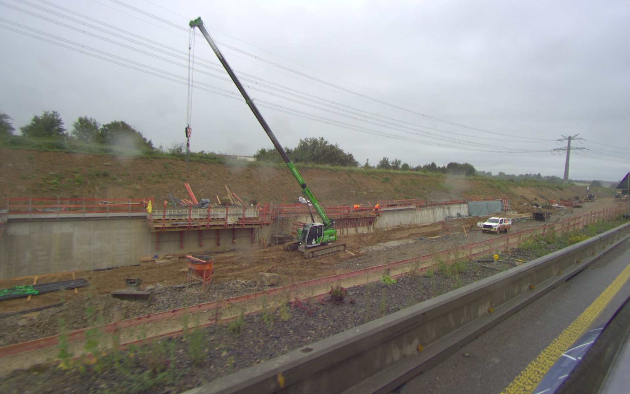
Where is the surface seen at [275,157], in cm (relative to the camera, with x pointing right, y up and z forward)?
(-557, 537, 5130)

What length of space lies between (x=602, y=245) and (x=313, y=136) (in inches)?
2832

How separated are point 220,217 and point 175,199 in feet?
18.0

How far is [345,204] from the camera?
4642 cm

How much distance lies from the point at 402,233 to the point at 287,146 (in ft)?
141

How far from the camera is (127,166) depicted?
35409mm

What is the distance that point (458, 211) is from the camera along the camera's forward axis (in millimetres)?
63345

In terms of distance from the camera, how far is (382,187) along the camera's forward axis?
5710cm

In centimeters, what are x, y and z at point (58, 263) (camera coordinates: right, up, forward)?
(-1903, -509, 2458)

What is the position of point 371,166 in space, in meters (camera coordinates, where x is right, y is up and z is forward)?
(12.57, 5.31, 67.05)

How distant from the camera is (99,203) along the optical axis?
28711 mm

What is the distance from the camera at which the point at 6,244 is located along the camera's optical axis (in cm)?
2301

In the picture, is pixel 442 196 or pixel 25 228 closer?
pixel 25 228

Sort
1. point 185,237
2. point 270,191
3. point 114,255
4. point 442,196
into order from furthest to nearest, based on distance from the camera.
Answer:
1. point 442,196
2. point 270,191
3. point 185,237
4. point 114,255

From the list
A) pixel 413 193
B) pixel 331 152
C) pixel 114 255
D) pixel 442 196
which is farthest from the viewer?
pixel 331 152

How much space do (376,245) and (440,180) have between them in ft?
154

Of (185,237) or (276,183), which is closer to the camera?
(185,237)

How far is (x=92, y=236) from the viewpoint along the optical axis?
85.4 ft

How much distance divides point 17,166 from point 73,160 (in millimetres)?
4492

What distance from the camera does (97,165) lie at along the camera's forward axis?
34.0 m

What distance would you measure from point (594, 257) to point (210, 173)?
3860cm

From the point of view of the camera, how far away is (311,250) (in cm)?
2718

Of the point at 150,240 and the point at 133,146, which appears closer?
the point at 150,240
